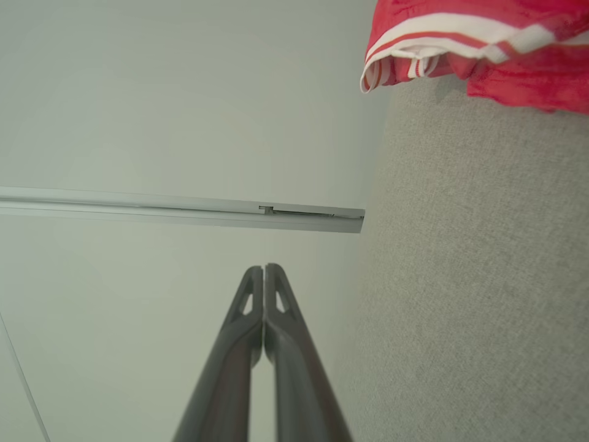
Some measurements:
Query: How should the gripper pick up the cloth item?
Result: Open the fingers, pinch a fold or raised edge of the cloth, and lift it gently.
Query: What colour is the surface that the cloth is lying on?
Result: The surface under the cloth is grey.
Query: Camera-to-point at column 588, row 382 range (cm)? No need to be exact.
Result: 13 cm.
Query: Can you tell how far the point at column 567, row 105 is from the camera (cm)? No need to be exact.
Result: 14 cm.
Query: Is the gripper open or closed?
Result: The gripper is closed, with its two finger tips together.
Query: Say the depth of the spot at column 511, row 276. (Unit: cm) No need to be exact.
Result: 17 cm.
